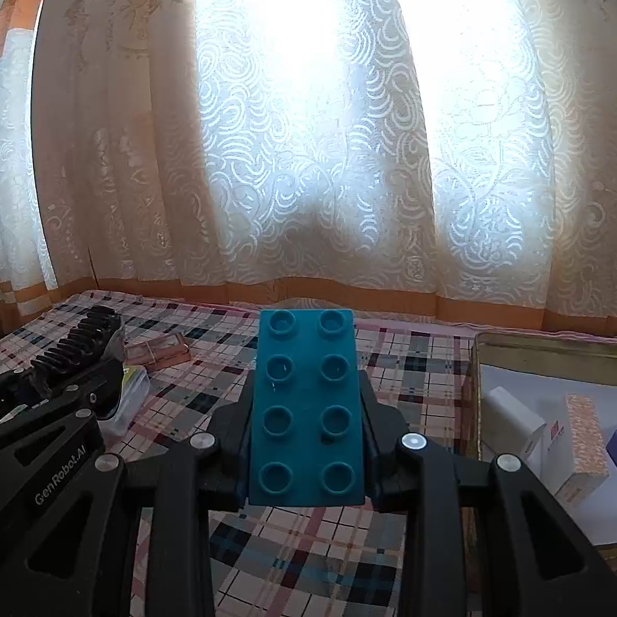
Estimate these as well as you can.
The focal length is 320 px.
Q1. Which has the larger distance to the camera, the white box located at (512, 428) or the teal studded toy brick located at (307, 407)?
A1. white box

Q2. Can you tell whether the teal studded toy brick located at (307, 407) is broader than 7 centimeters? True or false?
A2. False.

